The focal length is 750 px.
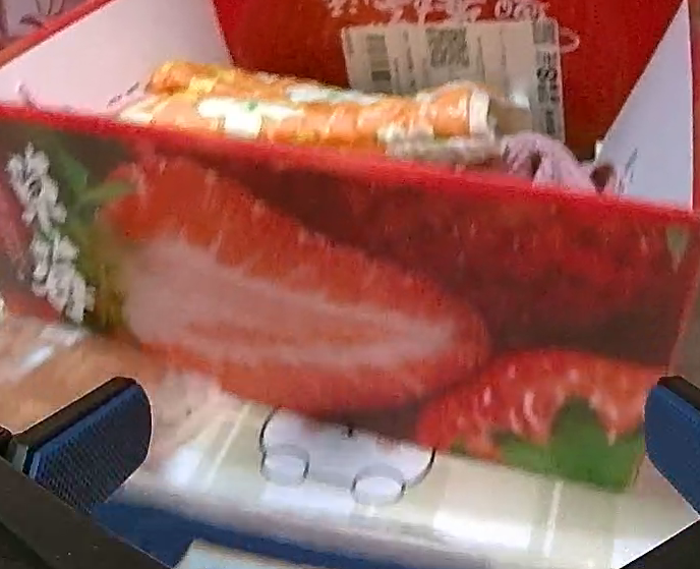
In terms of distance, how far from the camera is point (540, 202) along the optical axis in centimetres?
20.6

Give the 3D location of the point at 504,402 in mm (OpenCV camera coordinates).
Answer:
(54, 42, 263)

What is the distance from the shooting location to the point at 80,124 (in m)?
0.261

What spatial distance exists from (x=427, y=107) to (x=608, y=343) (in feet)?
0.409

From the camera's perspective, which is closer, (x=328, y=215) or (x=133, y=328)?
(x=328, y=215)

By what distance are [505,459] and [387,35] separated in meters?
0.267

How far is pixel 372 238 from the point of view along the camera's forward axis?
23.8 cm

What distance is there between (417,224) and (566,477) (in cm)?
12.2

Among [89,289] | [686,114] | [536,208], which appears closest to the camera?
[536,208]

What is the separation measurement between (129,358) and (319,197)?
147 mm

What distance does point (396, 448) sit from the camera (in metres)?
0.302

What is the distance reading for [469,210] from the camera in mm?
217

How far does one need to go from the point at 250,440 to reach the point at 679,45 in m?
0.264

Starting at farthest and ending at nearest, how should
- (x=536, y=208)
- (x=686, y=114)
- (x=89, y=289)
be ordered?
(x=89, y=289), (x=686, y=114), (x=536, y=208)

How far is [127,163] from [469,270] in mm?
126

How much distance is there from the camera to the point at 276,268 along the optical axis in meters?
0.264

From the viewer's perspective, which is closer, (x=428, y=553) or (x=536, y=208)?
(x=536, y=208)

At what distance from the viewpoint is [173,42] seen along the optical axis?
1.439ft

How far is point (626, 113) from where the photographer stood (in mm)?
391

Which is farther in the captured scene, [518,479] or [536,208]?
[518,479]

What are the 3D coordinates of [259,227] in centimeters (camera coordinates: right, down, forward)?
(-3.0, -1.9, 25.4)

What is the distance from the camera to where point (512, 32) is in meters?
0.405

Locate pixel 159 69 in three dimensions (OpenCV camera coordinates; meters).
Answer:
(-0.105, -0.115, 0.396)
